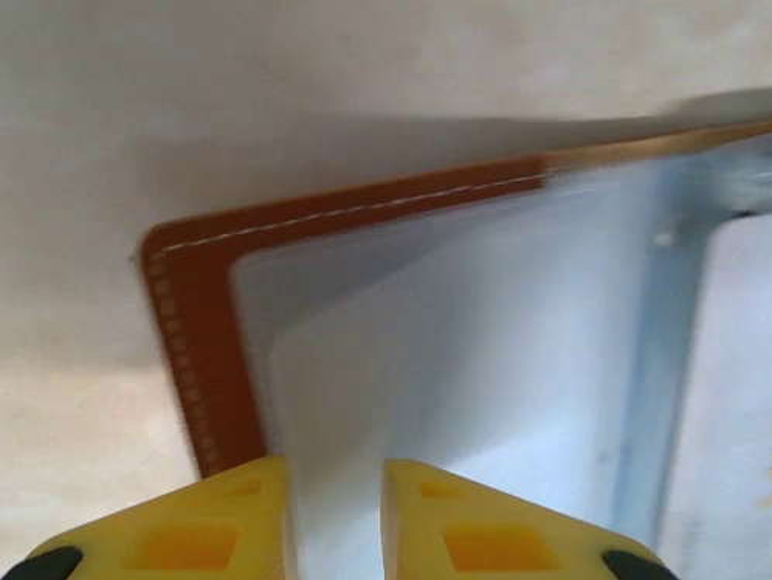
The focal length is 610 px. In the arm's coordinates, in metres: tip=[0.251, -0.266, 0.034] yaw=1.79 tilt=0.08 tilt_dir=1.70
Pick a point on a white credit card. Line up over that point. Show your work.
White credit card: at (752, 515)
Where the gripper would land: (337, 441)
Offset right in the picture: about 0.081 m
Offset up in the picture: about -0.023 m
Picture right, in the arm's axes = (cos(yaw), sin(yaw)) = (cos(1.79), sin(1.79)) = (-0.217, 0.976)
Picture up, in the arm's axes = (-sin(yaw), cos(yaw)) = (-0.976, -0.217)
Move = offset right * picture right + offset up * picture up = 0.081 * (-0.217, 0.976) + (-0.023) * (-0.976, -0.217) = (0.005, 0.084) m
Goal = tip + move = (0.251, -0.266) + (0.005, 0.084) = (0.256, -0.182) m
Length of the move = sqrt(0.005^2 + 0.084^2) = 0.084 m
Lined up before moving (within 0.02 m)? 0.084 >= 0.02, so no
